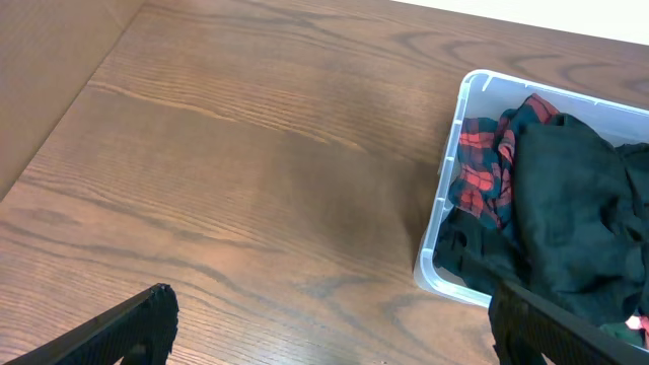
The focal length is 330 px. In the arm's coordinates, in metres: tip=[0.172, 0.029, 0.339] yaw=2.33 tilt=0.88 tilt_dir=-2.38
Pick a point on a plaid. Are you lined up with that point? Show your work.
Plaid: pixel (481, 188)
Going straight down, the gripper lands at: (325, 323)
Error right in the image: about 0.164 m
Error up in the image: about 0.131 m
Image right, in the arm's axes = (cos(yaw), sin(yaw)) = (cos(2.33), sin(2.33)) = (-0.688, 0.725)
Image up, in the arm's axes = (-sin(yaw), cos(yaw)) = (-0.725, -0.688)
Move = error right * image right + error up * image up = 0.164 * (-0.688, 0.725) + 0.131 * (-0.725, -0.688) = (-0.208, 0.029) m
Target = tip + move = (0.172, 0.029) + (-0.208, 0.029) = (-0.036, 0.058) m
Distance to move = sqrt((-0.208)^2 + 0.029^2) = 0.210 m
Lined up (within 0.02 m)? 0.210 >= 0.02, so no
